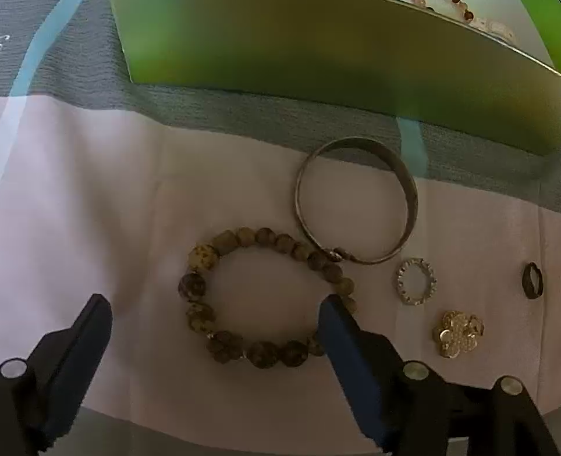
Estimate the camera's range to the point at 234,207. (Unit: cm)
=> Close to 14.9 cm.
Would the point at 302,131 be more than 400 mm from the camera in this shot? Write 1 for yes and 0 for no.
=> 0
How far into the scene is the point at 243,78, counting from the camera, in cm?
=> It's roughly 15.2 cm from the lens.
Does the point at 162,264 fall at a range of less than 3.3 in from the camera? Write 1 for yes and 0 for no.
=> 0
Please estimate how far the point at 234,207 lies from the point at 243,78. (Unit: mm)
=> It's about 59 mm.
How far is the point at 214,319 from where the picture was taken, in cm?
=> Around 13.5 cm.
